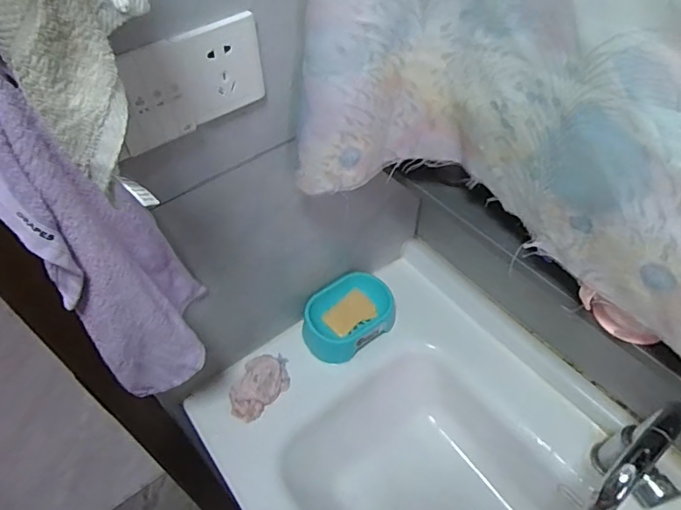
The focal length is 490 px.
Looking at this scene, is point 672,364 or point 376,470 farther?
point 376,470

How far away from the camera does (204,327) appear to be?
2.328ft

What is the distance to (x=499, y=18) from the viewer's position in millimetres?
426

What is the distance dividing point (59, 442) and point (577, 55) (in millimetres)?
1650

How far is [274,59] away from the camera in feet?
1.64

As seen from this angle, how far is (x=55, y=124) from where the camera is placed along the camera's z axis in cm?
27.2

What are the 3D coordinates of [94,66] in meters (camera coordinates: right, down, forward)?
(-0.147, -0.113, 0.280)

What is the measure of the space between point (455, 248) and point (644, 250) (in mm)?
492

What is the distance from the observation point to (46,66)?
10.09 inches

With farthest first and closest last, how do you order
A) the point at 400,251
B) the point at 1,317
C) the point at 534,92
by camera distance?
the point at 1,317
the point at 400,251
the point at 534,92

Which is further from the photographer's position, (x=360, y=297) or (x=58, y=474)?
(x=58, y=474)

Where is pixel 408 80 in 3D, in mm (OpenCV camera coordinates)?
(69, -180, 505)

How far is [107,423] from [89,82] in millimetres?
1436

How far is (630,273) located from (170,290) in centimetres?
47.6

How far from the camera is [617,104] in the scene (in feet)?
1.20

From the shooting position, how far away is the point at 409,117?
0.54 meters

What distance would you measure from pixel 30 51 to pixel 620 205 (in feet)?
1.37

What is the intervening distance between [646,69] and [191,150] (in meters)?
0.39

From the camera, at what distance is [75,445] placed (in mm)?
1421

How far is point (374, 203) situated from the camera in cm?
76.7

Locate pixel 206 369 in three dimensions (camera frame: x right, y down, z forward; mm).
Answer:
(-213, 182, 762)

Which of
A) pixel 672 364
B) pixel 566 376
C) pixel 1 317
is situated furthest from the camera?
pixel 1 317

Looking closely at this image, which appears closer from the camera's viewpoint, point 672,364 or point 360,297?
point 672,364
